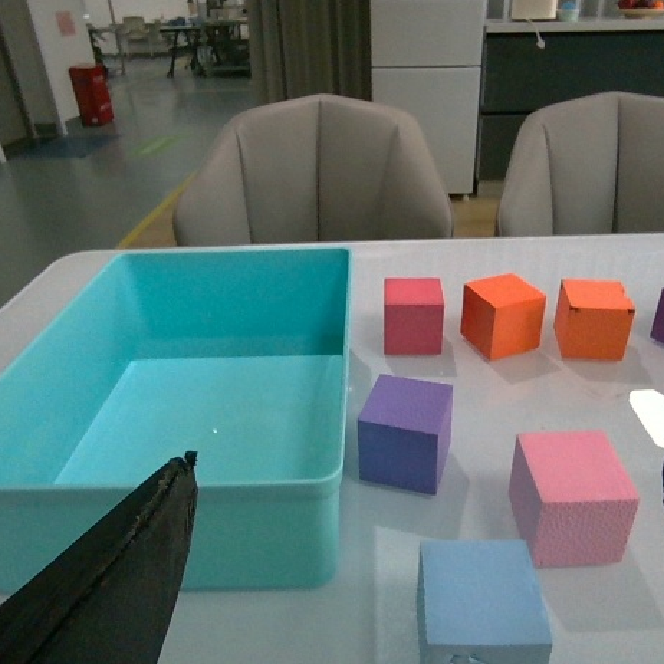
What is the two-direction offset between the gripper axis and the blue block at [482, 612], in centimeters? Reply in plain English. It's 5.0 centimeters to the right and 19.1 centimeters down.
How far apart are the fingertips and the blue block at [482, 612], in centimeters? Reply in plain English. Distance from the fingertips to the blue block at [482, 612]: 21.9 centimeters.
